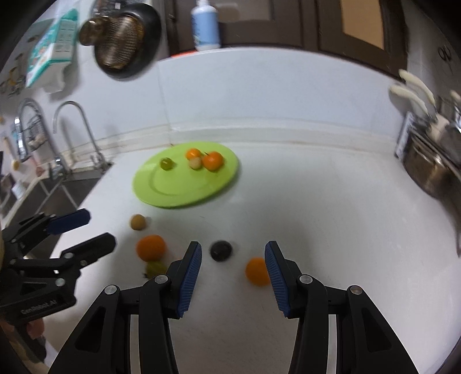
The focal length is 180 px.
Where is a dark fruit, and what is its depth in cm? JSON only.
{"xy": [221, 250], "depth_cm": 20.4}
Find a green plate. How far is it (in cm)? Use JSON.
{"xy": [172, 196], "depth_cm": 30.1}
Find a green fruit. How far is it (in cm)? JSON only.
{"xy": [155, 267], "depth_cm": 18.8}
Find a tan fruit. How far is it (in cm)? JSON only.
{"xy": [137, 221], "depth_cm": 24.7}
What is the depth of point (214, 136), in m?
0.446
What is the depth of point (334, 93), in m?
0.334
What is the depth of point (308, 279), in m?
0.074
